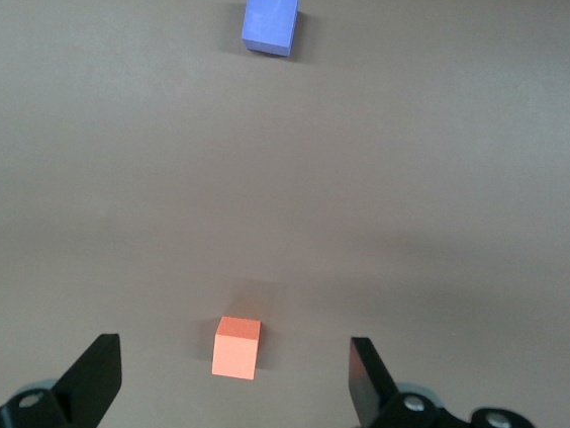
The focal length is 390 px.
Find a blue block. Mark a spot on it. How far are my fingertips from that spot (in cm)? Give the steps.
Where the fingertips would meet: at (238, 344), depth ~ 16.4 cm
Blue block: at (272, 10), depth ~ 46.5 cm
Forward = object depth - fingertip depth = 46.5 - 16.4 = 30.1 cm
Right of the fingertips ~ 2.0 cm
Down from the fingertips ~ -28.8 cm
Distance = sqrt(forward**2 + right**2 + down**2) = sqrt(30.1**2 + 2.0**2 + (-28.8)**2) = 41.7 cm
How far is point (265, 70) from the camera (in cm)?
53.4
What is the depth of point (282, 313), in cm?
59.6
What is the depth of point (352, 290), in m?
0.583
